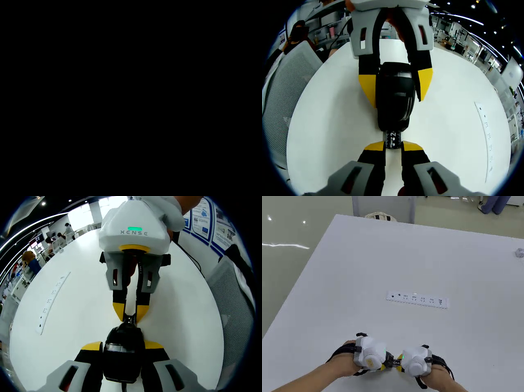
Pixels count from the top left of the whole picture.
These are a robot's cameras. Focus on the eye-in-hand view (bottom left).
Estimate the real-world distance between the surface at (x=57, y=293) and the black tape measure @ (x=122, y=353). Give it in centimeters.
32.6 cm

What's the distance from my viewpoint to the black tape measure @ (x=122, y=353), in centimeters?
7.1 cm

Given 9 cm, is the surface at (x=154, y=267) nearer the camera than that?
No

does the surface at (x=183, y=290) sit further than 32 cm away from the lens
No

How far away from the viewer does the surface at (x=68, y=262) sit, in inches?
15.8 in

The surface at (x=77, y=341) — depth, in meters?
0.161 m

